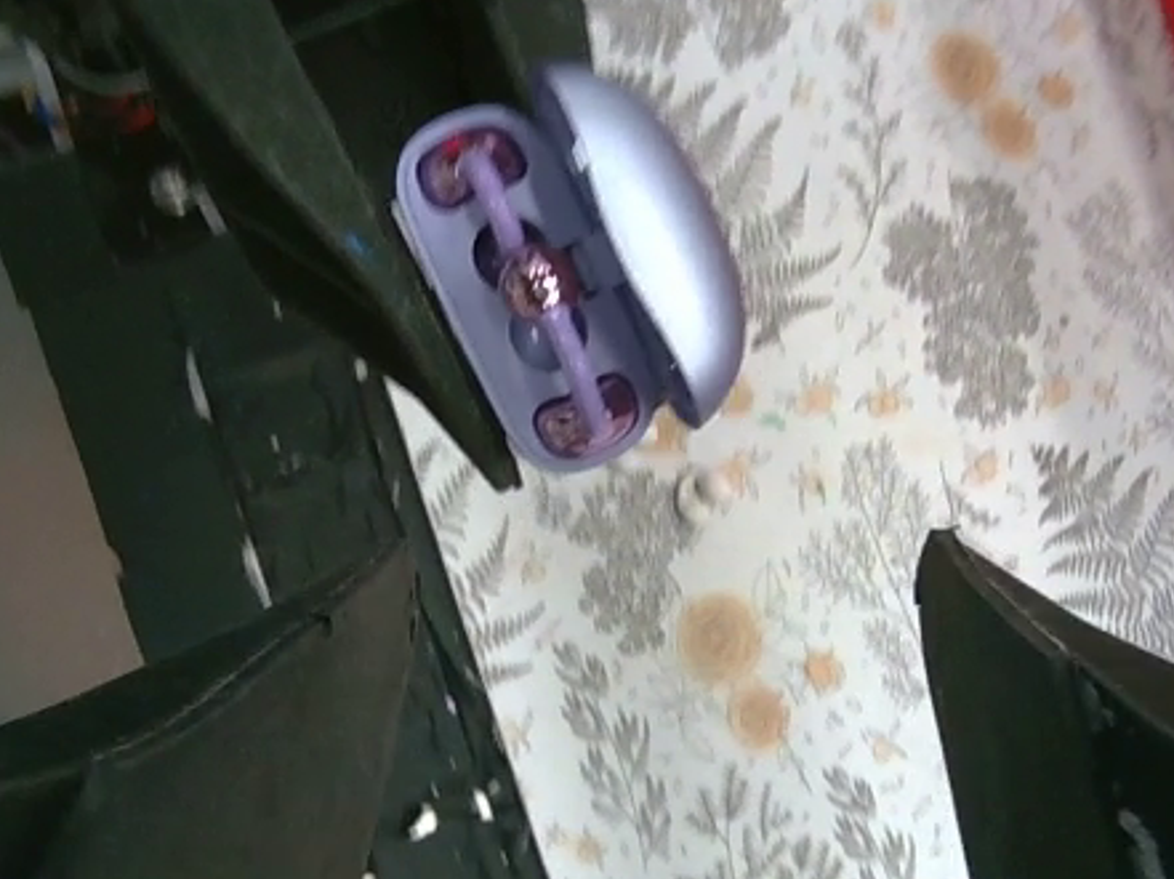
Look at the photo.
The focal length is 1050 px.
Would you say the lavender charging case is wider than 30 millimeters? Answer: yep
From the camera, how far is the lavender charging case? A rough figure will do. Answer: about 158 millimeters
